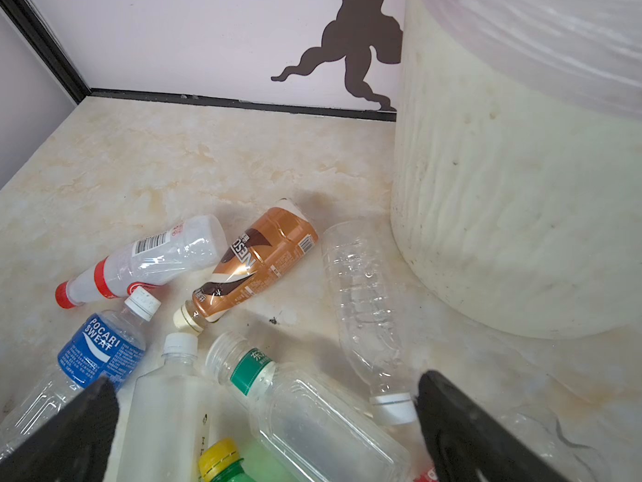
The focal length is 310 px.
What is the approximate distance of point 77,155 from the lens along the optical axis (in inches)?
18.33

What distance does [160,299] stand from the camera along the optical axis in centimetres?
33.8

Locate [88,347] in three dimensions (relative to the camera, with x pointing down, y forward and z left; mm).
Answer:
(90, 253, 207)

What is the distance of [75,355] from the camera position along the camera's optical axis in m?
0.250

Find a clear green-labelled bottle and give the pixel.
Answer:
[314,420]

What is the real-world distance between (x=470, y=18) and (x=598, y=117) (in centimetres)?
5.7

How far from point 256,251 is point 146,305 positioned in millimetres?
123

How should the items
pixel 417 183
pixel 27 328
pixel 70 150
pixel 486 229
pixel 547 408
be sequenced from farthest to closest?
pixel 70 150
pixel 27 328
pixel 547 408
pixel 417 183
pixel 486 229

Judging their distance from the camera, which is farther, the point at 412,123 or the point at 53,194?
the point at 53,194

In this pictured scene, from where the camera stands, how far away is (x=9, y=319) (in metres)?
0.333

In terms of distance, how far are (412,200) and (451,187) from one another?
5.7 cm

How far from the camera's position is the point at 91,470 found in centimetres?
7.8

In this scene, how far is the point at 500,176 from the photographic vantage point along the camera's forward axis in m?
0.172

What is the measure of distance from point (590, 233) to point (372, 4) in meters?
0.347

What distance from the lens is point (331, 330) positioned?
31.6 centimetres

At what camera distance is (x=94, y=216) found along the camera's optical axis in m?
0.400

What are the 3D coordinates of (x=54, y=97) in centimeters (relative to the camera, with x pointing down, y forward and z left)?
(-28.0, 54.2, 55.6)

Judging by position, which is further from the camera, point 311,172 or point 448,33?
point 311,172
